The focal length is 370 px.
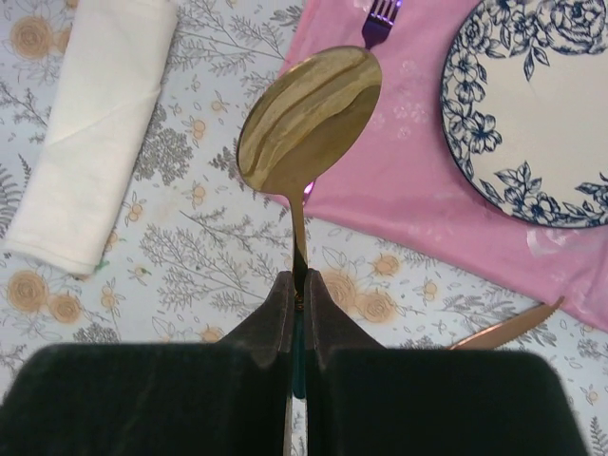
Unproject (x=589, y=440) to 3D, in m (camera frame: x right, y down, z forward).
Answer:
(0.257, 0.188, 0.334)

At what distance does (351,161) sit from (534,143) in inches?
6.16

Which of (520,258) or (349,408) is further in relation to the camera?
(520,258)

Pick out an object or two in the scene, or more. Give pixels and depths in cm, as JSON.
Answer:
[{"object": "gold-bowled spoon", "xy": [309, 119], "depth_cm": 11.1}]

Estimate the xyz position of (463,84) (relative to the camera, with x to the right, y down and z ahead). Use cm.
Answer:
(13.5, -12.6, 31.4)

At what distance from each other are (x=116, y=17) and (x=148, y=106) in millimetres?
76

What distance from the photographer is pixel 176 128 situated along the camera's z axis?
340 mm

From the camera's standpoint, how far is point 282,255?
1.115ft

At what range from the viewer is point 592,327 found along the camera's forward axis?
1.078 feet

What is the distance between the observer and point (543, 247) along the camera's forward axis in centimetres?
31.5

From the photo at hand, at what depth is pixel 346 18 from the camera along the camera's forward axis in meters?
0.321

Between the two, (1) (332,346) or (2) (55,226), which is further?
(2) (55,226)

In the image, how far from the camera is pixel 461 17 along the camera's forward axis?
1.036 feet

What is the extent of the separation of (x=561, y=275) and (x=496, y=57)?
194mm

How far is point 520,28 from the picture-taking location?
0.313 meters

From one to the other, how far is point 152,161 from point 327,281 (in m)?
0.195

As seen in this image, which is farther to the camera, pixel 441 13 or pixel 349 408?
pixel 441 13

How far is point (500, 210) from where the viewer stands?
12.51 inches
